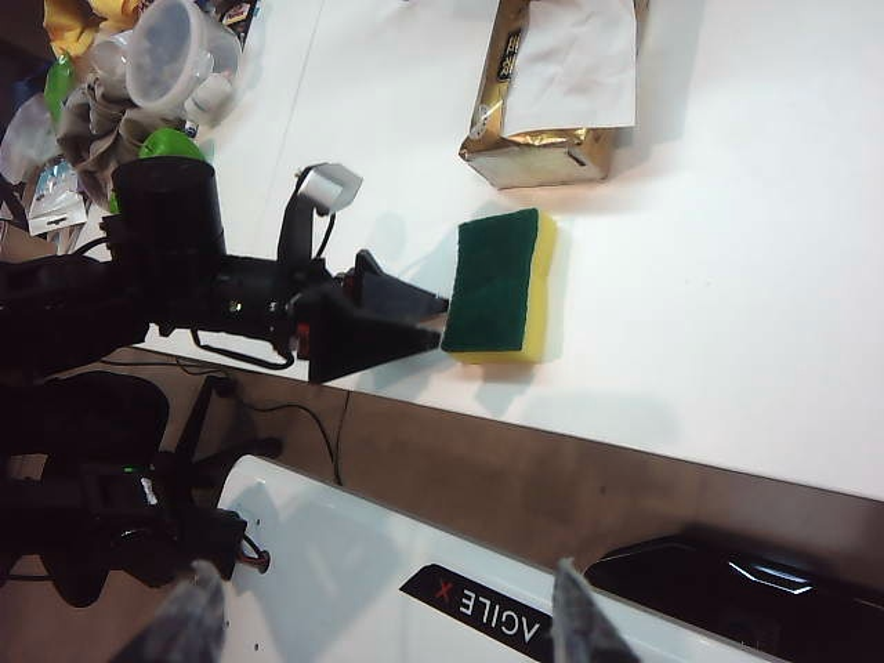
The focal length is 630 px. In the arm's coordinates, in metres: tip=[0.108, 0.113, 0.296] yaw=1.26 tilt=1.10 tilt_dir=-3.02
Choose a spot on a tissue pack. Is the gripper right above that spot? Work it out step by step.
Tissue pack: at (539, 158)
Spot straight below the gripper: (824, 593)
Error right in the image ≈ -0.112 m
Error up in the image ≈ 0.270 m
Image right, in the arm's axes = (cos(yaw), sin(yaw)) = (cos(1.26), sin(1.26)) = (0.306, 0.952)
Image up, in the arm's axes = (-sin(yaw), cos(yaw)) = (-0.952, 0.306)
Move = error right · image right + error up · image up = -0.112 · (0.306, 0.952) + 0.270 · (-0.952, 0.306) = (-0.291, -0.024) m
New position = tip + move = (0.108, 0.113) + (-0.291, -0.024) = (-0.183, 0.089) m
Distance to move = √((-0.291)² + (-0.024)²) = 0.292 m
Lined up (within 0.02 m)? 0.292 ≥ 0.02, so no
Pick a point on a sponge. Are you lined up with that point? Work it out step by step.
Sponge: at (495, 323)
Spot straight below the gripper: (824, 593)
Error right in the image ≈ -0.160 m
Error up in the image ≈ 0.165 m
Image right, in the arm's axes = (cos(yaw), sin(yaw)) = (cos(1.26), sin(1.26)) = (0.306, 0.952)
Image up, in the arm's axes = (-sin(yaw), cos(yaw)) = (-0.952, 0.306)
Move = error right · image right + error up · image up = -0.160 · (0.306, 0.952) + 0.165 · (-0.952, 0.306) = (-0.206, -0.102) m
New position = tip + move = (0.108, 0.113) + (-0.206, -0.102) = (-0.098, 0.011) m
Distance to move = √((-0.206)² + (-0.102)²) = 0.230 m
Lined up (within 0.02 m)? 0.230 ≥ 0.02, so no
